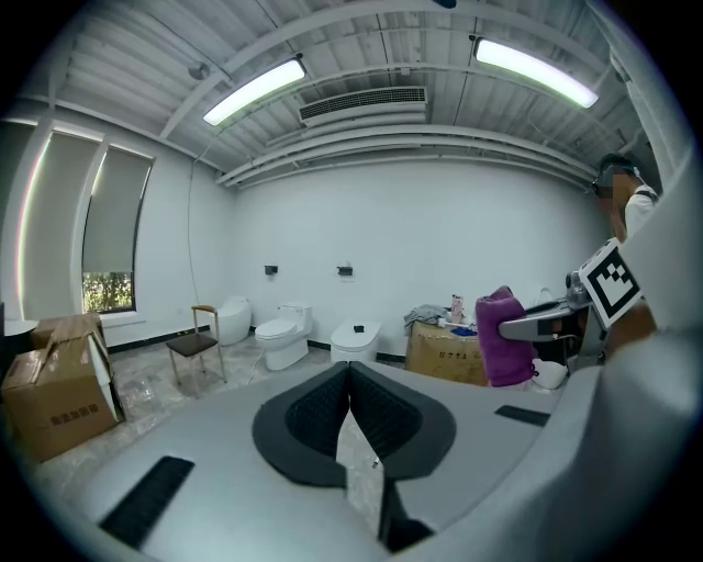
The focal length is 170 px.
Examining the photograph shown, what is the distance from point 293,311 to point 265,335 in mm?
535

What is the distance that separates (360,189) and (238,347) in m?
2.622

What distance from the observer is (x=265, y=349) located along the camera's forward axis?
4.790 feet

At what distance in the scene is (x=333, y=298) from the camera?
6.826 feet

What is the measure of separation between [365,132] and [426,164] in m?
0.841

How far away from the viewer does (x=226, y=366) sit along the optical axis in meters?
1.447

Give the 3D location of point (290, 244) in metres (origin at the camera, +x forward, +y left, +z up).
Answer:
(2.242, 0.813, 0.535)

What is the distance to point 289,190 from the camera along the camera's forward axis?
2230mm

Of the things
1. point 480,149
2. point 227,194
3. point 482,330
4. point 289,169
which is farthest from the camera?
point 227,194

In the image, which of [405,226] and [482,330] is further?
[405,226]

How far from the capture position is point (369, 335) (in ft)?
4.814

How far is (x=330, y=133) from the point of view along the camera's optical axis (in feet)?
4.989

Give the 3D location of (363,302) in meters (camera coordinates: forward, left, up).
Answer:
(1.968, -0.178, -0.246)

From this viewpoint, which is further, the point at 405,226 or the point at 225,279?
the point at 225,279

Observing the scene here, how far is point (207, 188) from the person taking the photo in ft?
6.678

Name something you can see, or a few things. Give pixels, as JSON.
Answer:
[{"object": "cloth", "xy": [501, 343]}]

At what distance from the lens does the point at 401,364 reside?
5.878 feet

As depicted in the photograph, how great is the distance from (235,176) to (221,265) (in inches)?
61.06
